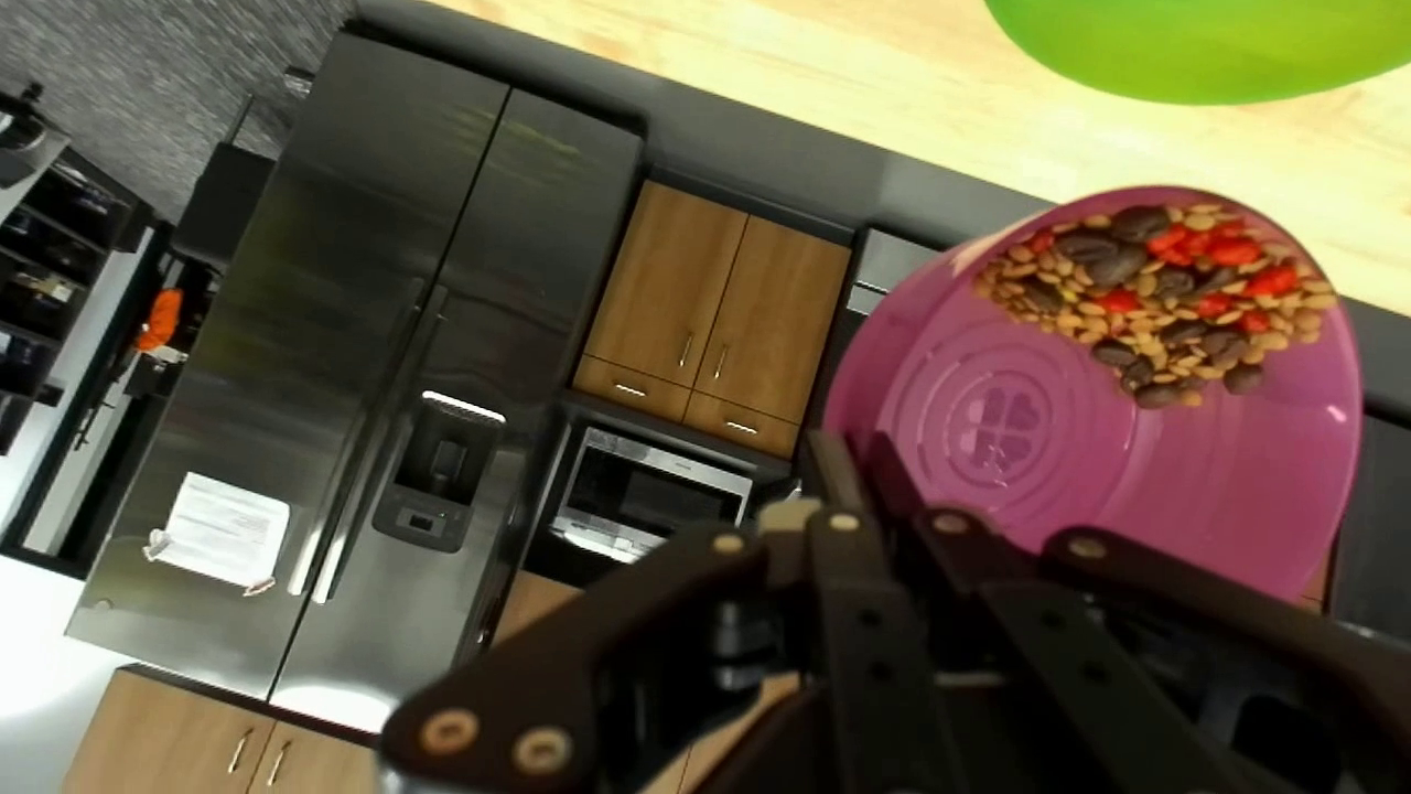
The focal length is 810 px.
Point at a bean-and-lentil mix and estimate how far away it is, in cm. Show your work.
Position in the image: (1159, 282)
Opposite edges: (1106, 365), (1217, 205)
Size in pixels = sqrt((1217 - 1106)**2 + (365 - 205)**2) = 195 px
Physical size ~ 4.1 cm
Distance = focal length * physical size / size in pixels = 810 * 4.1 / 195 = 17.0 cm
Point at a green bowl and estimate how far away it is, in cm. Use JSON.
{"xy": [1163, 51], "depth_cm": 23.9}
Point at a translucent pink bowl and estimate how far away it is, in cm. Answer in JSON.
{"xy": [1217, 481], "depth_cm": 19.2}
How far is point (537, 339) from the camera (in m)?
2.213
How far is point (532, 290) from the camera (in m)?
2.228
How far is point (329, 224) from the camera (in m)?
2.179
